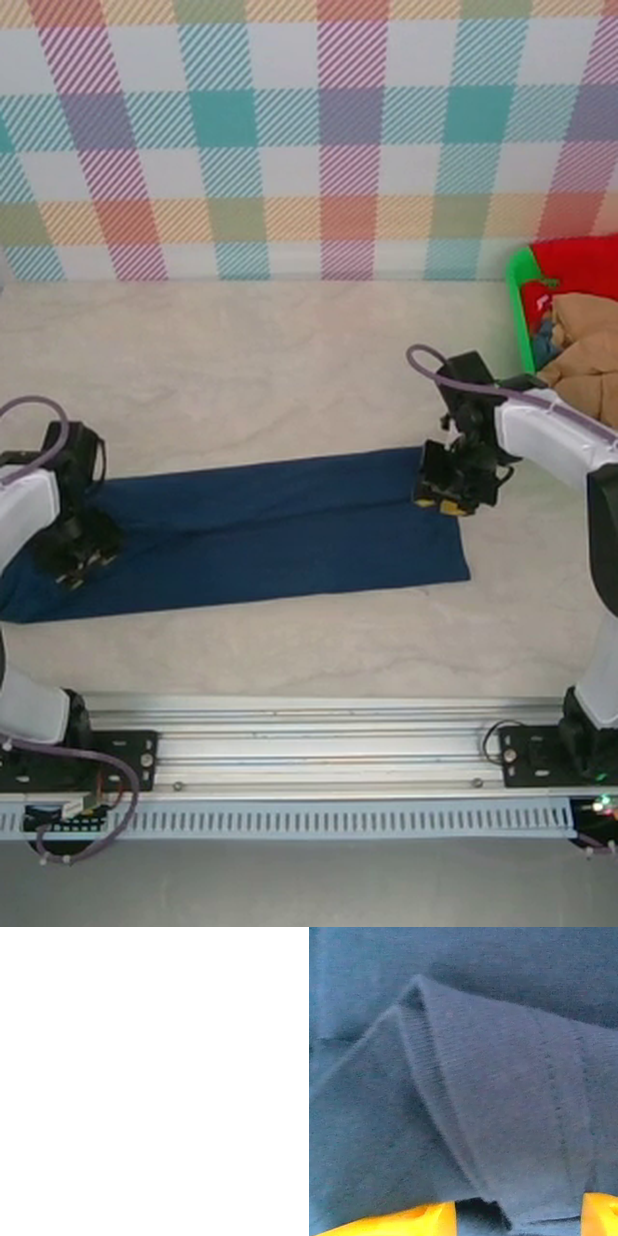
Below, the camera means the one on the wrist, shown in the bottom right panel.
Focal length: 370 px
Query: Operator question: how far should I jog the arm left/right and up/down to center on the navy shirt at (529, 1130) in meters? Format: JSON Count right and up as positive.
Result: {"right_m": 0.003, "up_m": 0.026}
